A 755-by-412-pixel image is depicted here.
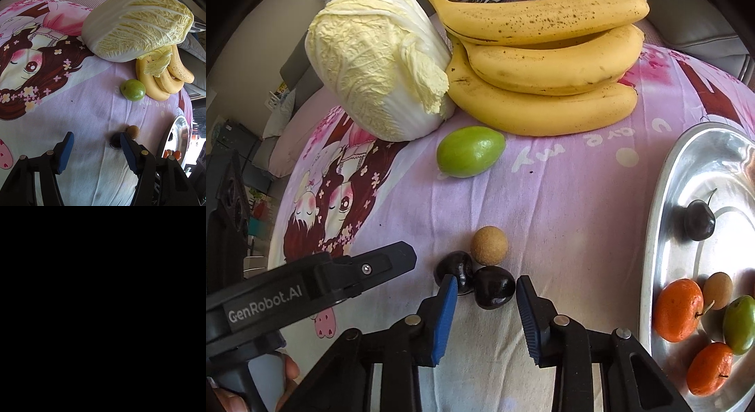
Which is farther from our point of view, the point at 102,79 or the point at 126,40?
the point at 102,79

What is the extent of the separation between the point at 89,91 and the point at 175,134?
32.3 cm

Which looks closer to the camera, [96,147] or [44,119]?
[44,119]

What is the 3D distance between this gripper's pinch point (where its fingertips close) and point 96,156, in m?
0.04

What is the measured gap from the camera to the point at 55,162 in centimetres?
6.0

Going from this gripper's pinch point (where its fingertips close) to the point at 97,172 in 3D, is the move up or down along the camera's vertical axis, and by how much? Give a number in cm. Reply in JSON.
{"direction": "down", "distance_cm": 7.1}

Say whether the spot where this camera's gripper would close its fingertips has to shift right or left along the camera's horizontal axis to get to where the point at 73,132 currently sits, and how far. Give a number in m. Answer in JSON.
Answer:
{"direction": "left", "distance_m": 0.032}

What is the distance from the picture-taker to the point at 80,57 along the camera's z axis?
152 millimetres

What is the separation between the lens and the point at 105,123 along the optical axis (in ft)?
0.49

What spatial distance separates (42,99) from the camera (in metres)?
0.12

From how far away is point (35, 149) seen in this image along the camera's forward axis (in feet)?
0.32

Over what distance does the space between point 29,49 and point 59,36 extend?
61mm

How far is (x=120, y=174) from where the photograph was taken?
0.15m

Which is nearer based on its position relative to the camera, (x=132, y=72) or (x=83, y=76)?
(x=83, y=76)

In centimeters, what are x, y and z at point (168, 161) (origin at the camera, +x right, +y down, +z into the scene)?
(6.0, 5.1, 6.0)

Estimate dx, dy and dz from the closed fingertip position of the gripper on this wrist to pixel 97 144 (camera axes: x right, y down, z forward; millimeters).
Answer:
(1, 20, 11)

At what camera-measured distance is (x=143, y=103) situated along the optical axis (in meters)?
0.20

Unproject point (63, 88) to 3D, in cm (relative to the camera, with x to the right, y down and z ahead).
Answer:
(-5.7, -2.2, 13.1)

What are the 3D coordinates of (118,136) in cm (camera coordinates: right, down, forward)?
(2.5, 5.2, 14.3)

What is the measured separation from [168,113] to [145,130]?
0.394ft

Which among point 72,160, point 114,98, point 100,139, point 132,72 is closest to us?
point 72,160

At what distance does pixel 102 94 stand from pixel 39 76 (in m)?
0.10

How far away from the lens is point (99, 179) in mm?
128

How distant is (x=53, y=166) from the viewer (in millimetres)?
55

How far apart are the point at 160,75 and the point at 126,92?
0.08 metres

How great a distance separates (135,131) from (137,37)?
0.14 metres

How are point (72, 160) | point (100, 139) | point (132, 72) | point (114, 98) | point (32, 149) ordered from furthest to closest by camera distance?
point (132, 72)
point (114, 98)
point (100, 139)
point (72, 160)
point (32, 149)
